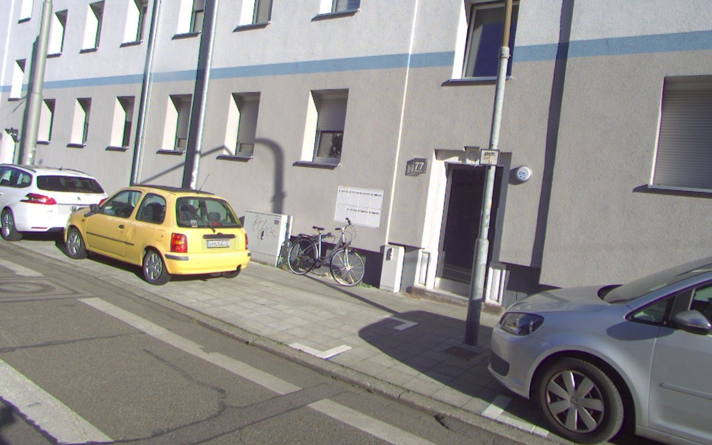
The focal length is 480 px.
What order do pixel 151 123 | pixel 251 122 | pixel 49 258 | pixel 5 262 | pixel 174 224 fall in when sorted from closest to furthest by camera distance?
pixel 174 224, pixel 5 262, pixel 49 258, pixel 251 122, pixel 151 123

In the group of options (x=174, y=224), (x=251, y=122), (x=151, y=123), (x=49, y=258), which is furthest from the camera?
(x=151, y=123)

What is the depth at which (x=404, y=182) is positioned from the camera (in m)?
8.71

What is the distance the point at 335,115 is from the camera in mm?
10100

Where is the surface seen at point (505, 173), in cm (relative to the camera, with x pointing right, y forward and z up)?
(244, 768, 77)

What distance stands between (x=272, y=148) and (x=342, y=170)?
6.70ft

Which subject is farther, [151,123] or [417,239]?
[151,123]

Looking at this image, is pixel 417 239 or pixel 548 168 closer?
pixel 548 168

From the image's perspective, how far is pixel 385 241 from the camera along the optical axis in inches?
347

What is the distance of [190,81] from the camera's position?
489 inches

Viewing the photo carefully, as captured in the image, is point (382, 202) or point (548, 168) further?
point (382, 202)

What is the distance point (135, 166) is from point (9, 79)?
1039 cm

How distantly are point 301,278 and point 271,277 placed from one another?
55 centimetres

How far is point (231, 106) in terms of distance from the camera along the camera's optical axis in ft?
37.9

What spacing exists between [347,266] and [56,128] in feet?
44.0

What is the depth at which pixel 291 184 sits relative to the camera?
1019 centimetres

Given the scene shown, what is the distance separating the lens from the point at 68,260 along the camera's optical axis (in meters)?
8.38

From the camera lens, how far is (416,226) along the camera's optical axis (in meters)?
8.54

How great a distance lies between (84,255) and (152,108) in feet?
20.6

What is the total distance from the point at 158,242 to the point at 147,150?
24.0 feet

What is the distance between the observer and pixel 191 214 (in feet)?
26.7

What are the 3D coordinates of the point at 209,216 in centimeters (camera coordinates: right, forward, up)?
(-235, 768, 9)

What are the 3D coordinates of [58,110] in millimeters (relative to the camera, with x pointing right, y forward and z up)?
(-10285, 16584, 3743)
